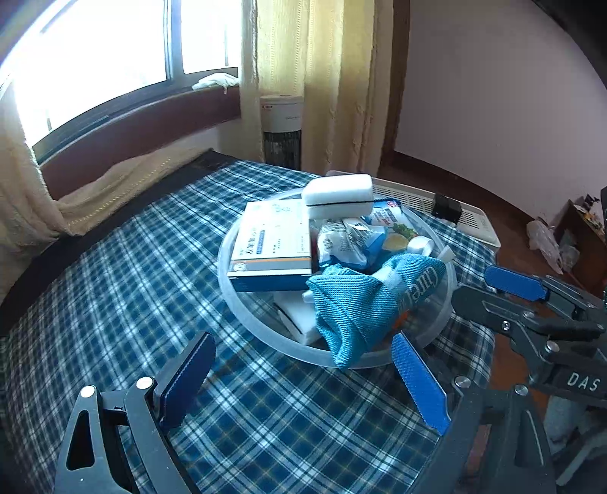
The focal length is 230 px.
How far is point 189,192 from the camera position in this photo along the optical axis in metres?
0.356

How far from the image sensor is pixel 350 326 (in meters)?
0.123

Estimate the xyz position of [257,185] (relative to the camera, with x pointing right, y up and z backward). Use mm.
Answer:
(-79, 135, -363)

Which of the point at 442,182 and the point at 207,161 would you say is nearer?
the point at 207,161

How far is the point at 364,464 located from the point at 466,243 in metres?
0.293

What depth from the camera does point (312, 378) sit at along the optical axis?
0.164 m

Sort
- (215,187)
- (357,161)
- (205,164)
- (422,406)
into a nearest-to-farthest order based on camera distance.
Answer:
(422,406) < (215,187) < (205,164) < (357,161)

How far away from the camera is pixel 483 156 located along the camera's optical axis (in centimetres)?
168.1

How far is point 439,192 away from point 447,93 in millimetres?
1050

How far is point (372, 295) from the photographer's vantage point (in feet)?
0.435

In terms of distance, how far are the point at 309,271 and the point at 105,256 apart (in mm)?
306

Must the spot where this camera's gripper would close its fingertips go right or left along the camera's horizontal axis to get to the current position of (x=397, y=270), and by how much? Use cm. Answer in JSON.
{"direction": "right", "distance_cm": 5.9}

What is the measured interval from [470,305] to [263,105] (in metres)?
0.612

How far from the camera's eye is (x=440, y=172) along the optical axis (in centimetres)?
207.2

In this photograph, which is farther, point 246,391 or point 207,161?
point 207,161

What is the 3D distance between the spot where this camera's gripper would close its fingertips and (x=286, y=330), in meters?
0.066

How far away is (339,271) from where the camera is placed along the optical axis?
145 millimetres

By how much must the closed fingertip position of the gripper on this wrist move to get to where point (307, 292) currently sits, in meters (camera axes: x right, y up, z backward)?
(0.002, 0.017, -0.034)

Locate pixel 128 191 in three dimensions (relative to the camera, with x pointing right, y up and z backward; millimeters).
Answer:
(-351, 149, -347)

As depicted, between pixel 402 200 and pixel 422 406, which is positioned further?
pixel 402 200

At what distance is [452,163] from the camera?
1938mm

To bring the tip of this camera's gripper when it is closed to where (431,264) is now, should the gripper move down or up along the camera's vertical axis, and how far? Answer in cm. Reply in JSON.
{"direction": "up", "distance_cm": 3.7}

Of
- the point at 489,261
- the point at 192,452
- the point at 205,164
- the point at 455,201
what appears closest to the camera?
the point at 192,452

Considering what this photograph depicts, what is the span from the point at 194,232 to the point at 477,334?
13.69 inches

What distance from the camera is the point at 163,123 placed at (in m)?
0.397

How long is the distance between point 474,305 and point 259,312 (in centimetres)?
16.8

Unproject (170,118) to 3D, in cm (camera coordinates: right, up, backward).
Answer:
(-32.1, 35.3, -40.5)
